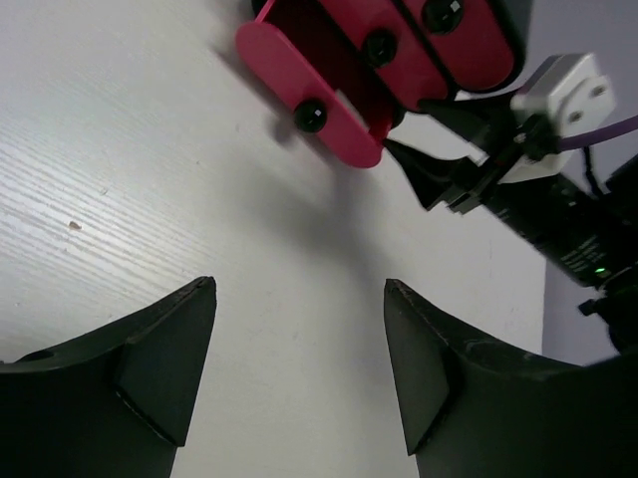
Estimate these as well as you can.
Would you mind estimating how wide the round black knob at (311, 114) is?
Around 2.8 cm.
